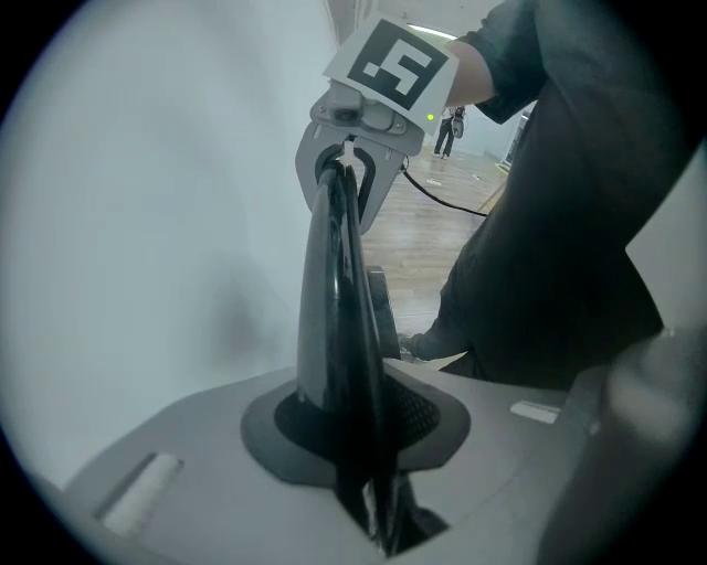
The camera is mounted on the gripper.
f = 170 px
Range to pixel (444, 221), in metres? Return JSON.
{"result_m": 1.667}
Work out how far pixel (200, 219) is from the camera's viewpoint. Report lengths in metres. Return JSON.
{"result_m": 0.205}
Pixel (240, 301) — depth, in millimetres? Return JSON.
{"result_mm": 301}
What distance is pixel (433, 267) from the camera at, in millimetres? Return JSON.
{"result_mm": 1297}
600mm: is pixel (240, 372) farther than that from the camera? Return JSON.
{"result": false}
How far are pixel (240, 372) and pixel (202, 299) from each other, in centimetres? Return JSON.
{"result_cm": 16.3}
